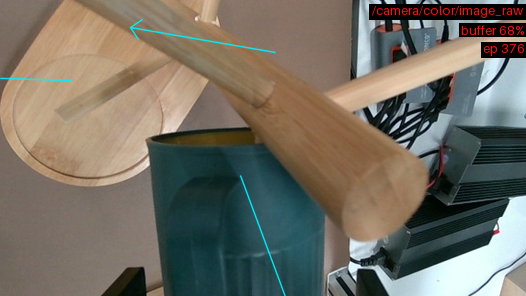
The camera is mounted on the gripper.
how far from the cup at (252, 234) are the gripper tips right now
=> 4.9 centimetres.
